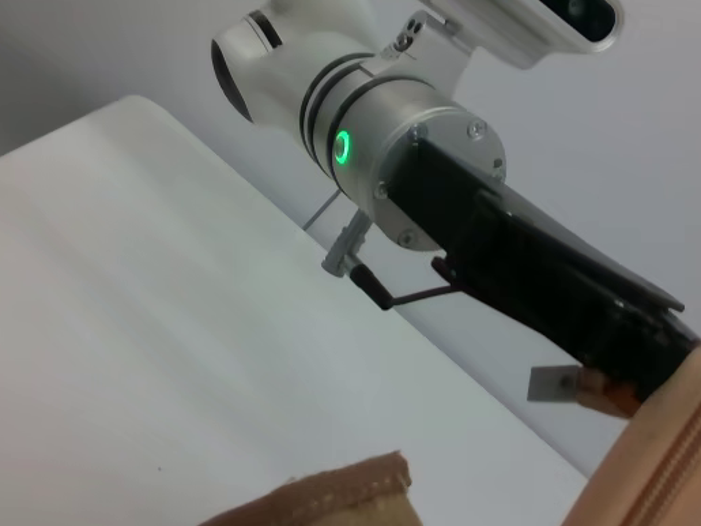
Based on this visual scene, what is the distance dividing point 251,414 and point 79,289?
0.13 meters

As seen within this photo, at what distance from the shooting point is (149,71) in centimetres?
75.9

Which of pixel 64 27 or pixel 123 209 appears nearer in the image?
pixel 123 209

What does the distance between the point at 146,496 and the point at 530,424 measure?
1.572 feet

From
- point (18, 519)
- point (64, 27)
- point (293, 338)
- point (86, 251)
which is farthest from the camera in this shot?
point (64, 27)

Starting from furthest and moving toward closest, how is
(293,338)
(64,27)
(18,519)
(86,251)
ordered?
(64,27)
(293,338)
(86,251)
(18,519)

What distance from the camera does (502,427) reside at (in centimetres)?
76.5

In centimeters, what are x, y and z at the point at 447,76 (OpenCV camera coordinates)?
(4.6, -8.9, 39.3)

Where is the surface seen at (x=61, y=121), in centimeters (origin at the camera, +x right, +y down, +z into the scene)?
(-27.2, -13.3, 79.9)

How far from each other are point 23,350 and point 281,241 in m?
0.30

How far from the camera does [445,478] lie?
0.64 meters

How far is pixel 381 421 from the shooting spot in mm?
634

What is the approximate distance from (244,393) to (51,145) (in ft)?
0.73

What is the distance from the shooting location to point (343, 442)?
58.5cm

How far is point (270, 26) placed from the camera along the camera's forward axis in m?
0.44

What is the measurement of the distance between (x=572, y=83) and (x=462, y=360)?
0.29 metres

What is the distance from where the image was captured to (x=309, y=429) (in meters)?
0.57

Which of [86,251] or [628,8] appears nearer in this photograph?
[86,251]

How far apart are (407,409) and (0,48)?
1.637 ft

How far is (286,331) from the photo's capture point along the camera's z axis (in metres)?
0.63

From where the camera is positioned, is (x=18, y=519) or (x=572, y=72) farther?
(x=572, y=72)

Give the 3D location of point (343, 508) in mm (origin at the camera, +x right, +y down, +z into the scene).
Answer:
(-2, 63, 211)

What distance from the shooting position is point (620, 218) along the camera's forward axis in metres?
0.72
